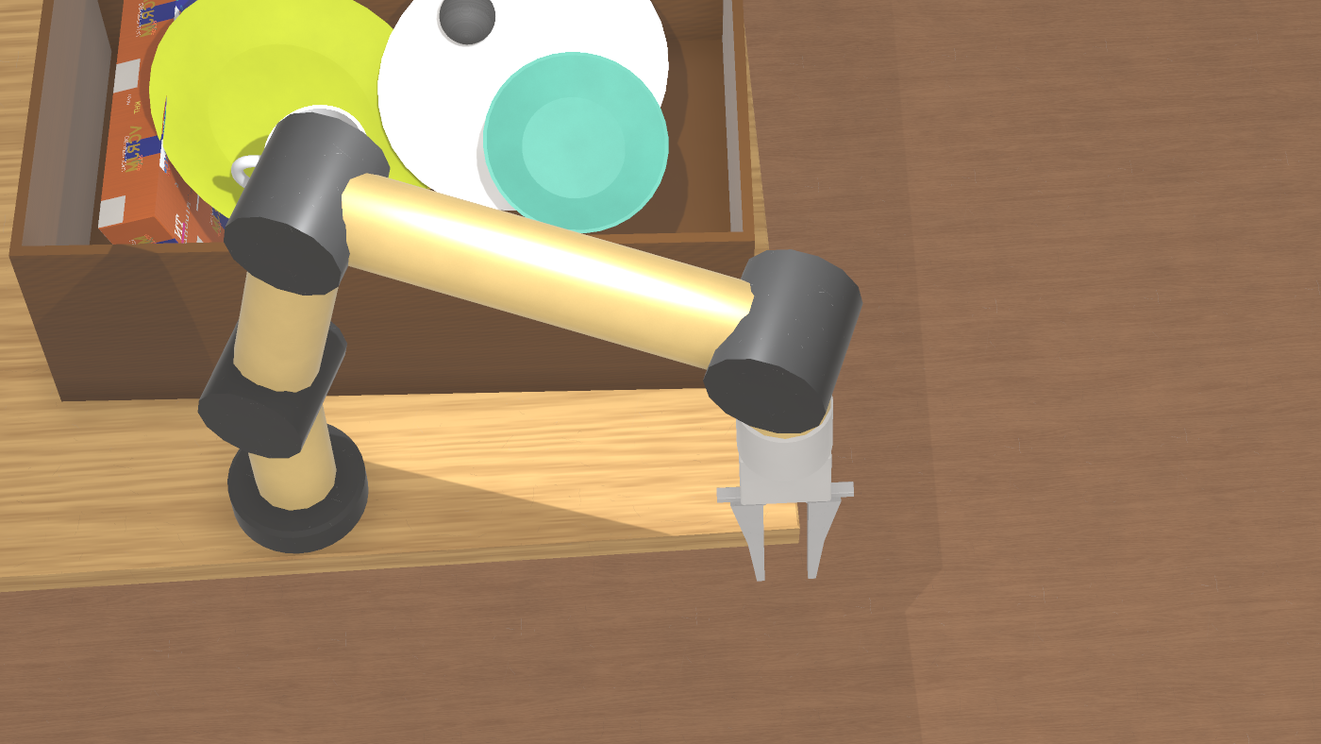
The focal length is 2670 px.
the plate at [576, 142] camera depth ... 2.26 meters
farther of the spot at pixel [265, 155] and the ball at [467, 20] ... The ball at [467, 20]
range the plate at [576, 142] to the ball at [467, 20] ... 0.15 meters
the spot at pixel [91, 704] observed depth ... 3.19 meters
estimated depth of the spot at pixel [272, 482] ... 2.19 meters
